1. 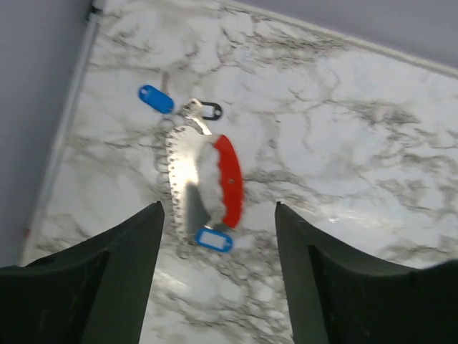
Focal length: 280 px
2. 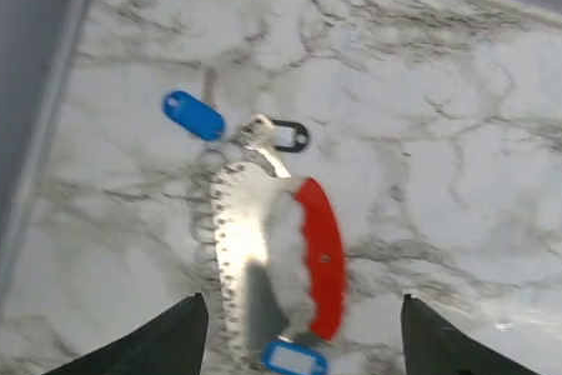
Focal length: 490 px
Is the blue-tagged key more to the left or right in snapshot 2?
left
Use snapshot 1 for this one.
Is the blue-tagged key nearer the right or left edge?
left
